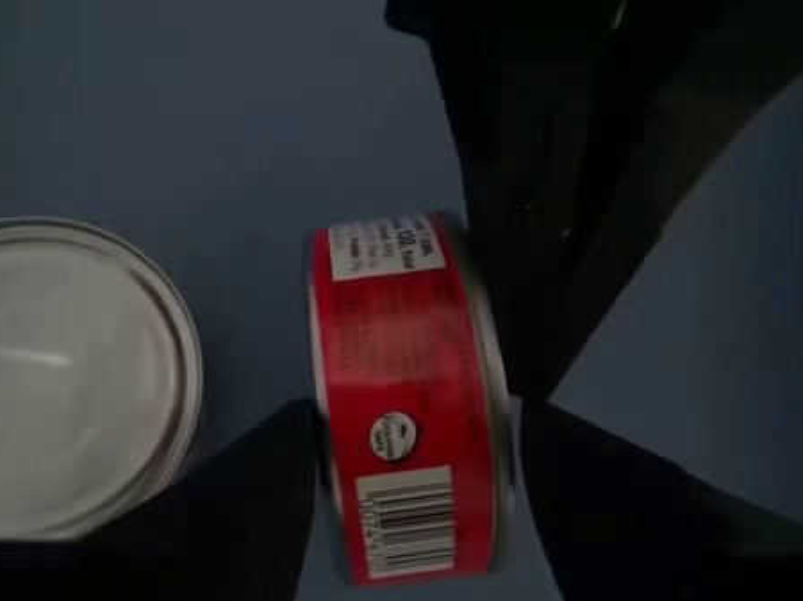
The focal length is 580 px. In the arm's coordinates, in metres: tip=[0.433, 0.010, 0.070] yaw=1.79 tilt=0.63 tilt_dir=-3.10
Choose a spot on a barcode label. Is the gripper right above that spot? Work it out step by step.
Barcode label: pixel (407, 523)
Where the gripper would land: (419, 423)
Offset right in the picture ~ -0.003 m
Offset up in the picture ~ -0.018 m
Picture right, in the arm's axes = (cos(yaw), sin(yaw)) = (cos(1.79), sin(1.79)) = (-0.217, 0.976)
Picture up, in the arm's axes = (-sin(yaw), cos(yaw)) = (-0.976, -0.217)
Move = offset right * picture right + offset up * picture up = -0.003 * (-0.217, 0.976) + (-0.018) * (-0.976, -0.217) = (0.018, 0.001) m
New position = tip + move = (0.433, 0.010) + (0.018, 0.001) = (0.451, 0.011) m
Distance to move = sqrt(0.018**2 + 0.001**2) = 0.018 m
Lined up (within 0.02 m)? 0.018 < 0.02, so yes
